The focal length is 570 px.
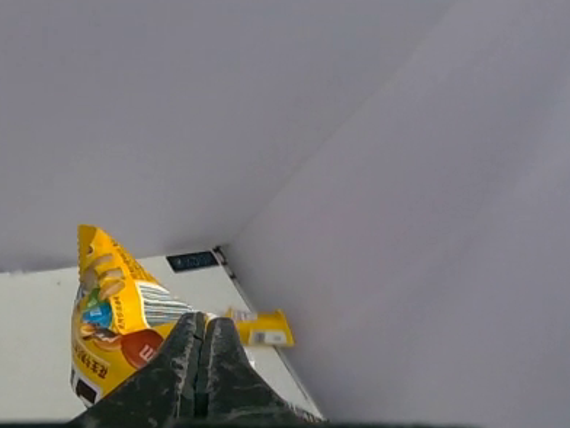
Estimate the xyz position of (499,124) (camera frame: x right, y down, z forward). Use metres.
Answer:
(0.278, -0.115, 0.786)

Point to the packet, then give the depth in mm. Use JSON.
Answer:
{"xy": [112, 321], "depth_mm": 163}

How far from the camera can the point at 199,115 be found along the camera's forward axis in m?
0.68

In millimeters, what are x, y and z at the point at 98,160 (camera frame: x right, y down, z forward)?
(-211, -60, 633)

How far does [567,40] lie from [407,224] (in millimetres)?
301

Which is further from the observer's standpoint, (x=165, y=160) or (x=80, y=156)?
(x=165, y=160)

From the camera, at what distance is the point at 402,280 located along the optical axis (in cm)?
87.1

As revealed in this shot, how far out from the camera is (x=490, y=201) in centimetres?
79.6

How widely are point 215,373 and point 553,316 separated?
75.9cm

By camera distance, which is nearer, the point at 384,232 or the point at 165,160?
the point at 165,160

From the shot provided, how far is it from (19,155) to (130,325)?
0.46 metres

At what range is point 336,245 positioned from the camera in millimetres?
928

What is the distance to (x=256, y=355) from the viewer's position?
899 mm

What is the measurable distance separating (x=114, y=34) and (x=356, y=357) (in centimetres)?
62.5

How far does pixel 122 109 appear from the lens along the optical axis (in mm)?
591

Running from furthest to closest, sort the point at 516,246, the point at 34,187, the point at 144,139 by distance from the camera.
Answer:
1. the point at 516,246
2. the point at 144,139
3. the point at 34,187

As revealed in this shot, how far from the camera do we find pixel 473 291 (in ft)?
2.67

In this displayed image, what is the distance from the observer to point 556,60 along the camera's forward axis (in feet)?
2.44
